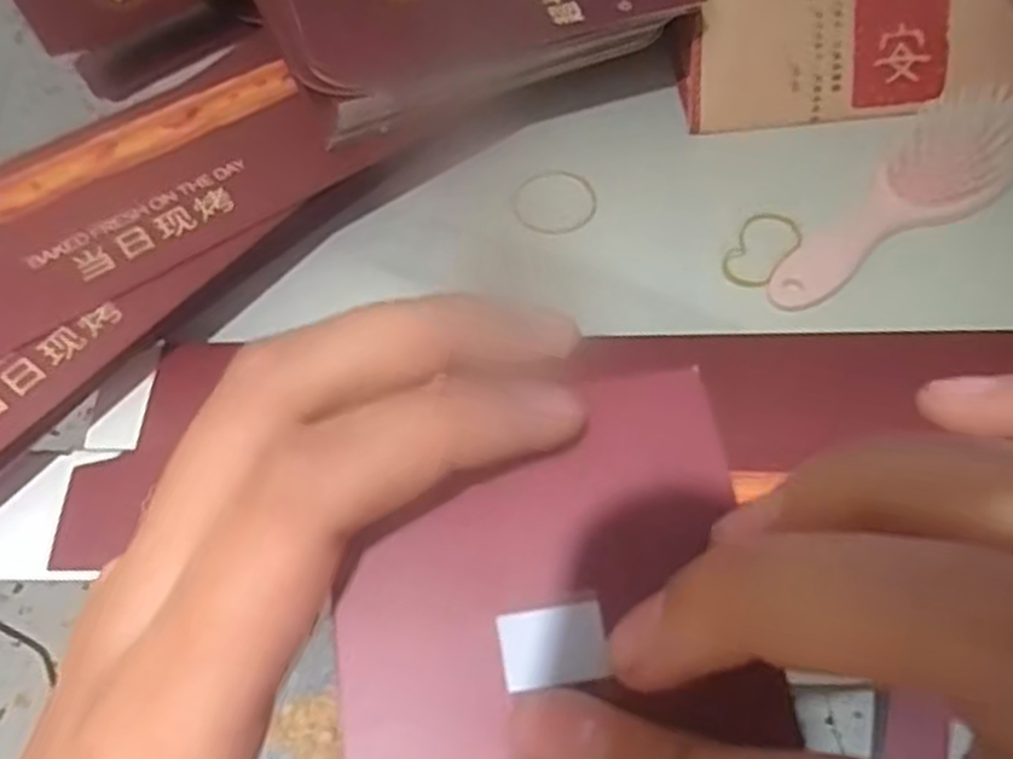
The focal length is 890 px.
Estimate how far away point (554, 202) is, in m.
0.48
